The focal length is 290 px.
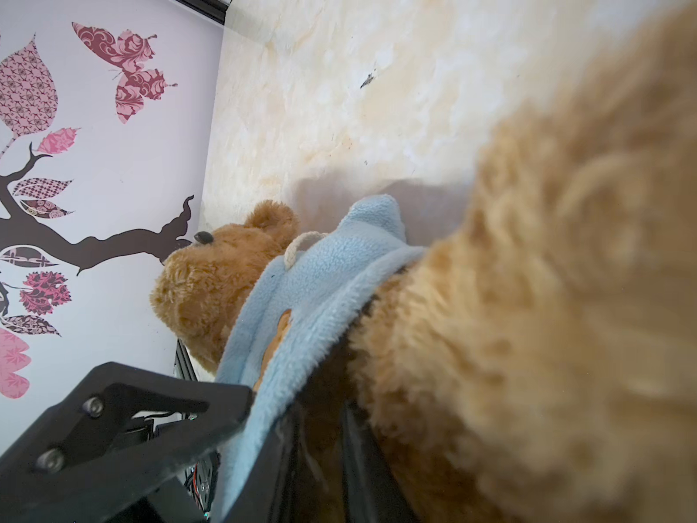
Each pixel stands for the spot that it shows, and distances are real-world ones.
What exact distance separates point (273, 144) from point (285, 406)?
0.314 meters

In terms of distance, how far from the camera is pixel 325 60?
262 millimetres

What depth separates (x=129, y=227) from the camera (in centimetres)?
60.5

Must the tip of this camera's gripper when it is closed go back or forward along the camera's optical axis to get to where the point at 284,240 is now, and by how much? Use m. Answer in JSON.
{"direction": "forward", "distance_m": 0.132}

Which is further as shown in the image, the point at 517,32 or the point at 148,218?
the point at 148,218

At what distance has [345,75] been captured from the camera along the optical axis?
0.776 feet

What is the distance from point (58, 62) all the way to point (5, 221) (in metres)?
0.301

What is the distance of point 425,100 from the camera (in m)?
0.173

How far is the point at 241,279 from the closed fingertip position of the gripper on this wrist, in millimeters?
113

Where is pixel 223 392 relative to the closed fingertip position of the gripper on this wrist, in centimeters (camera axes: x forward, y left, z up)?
(1.4, 3.6, 0.0)

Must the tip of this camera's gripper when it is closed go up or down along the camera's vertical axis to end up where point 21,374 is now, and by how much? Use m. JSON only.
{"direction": "down", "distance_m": 0.169}

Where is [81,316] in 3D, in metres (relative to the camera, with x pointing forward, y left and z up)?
(0.579, 0.578, -0.112)

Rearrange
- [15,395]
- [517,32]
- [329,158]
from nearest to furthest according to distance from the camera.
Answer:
[517,32], [329,158], [15,395]

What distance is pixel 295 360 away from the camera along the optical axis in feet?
0.290

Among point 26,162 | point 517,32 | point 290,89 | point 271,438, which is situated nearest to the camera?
point 271,438

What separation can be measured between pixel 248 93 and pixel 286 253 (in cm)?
38.4

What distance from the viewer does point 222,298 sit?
182 mm

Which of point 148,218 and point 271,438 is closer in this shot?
point 271,438

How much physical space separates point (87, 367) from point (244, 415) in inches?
29.93

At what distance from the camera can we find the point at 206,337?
0.182 metres

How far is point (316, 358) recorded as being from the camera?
8.9 centimetres

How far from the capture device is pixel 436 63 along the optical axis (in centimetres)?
16.9

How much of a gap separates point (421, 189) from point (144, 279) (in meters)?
0.706

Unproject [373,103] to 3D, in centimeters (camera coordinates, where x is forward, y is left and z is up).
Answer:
(20.7, -1.7, 10.6)

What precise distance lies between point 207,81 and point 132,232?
1.221 feet

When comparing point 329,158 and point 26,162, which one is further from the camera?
point 26,162

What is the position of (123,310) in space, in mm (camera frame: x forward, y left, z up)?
(626, 518, -105)
